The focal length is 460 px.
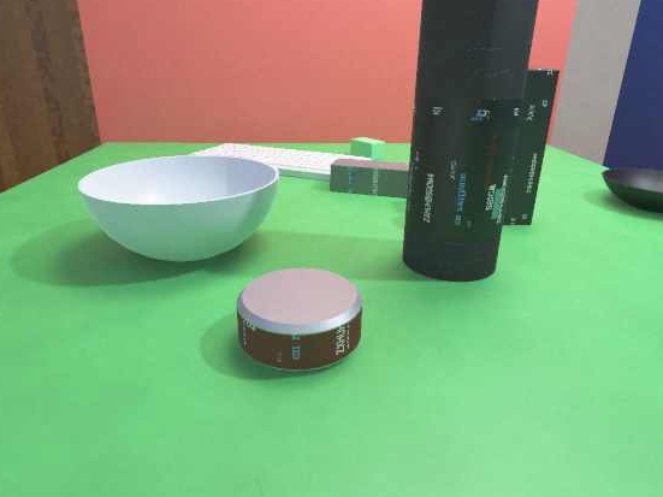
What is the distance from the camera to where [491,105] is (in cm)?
34.8

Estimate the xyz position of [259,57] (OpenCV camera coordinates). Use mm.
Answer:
(-146, -386, 919)

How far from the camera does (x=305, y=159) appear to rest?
2.530 feet

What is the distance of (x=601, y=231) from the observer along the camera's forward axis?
52.8cm

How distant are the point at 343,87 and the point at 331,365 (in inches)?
30.56

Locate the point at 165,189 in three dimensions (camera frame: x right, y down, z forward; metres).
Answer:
(-0.188, -0.066, 0.518)

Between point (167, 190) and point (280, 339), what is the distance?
12.21 inches

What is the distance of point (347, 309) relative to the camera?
294 mm

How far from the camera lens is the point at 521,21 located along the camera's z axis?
0.330m

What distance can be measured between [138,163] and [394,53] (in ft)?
2.067

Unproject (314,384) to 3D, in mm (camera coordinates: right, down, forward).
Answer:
(-10, 82, 282)

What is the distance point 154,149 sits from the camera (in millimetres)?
907

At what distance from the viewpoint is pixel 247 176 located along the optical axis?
0.517 m

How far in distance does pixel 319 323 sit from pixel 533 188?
1.179 ft

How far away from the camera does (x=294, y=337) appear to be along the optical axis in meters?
0.277

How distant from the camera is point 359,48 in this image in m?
0.925

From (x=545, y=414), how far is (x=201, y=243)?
0.284 metres

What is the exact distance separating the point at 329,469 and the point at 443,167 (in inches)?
9.63
